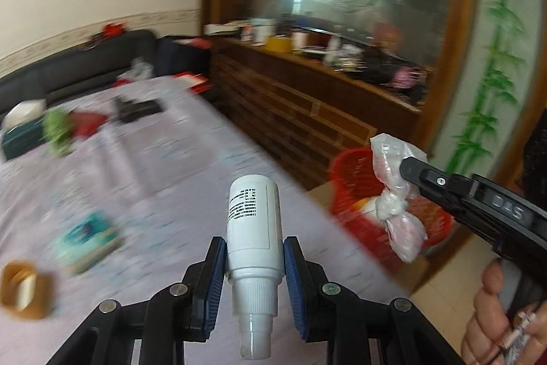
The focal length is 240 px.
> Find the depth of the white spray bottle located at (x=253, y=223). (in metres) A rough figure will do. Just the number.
0.12
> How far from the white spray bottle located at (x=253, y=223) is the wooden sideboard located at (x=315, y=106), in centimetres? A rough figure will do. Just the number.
70
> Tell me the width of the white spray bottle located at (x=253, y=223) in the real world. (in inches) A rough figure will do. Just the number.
1
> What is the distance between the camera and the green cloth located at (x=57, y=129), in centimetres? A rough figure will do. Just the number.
36
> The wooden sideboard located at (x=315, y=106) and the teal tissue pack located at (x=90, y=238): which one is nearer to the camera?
teal tissue pack
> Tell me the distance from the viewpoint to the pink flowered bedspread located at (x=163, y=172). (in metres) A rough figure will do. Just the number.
0.35
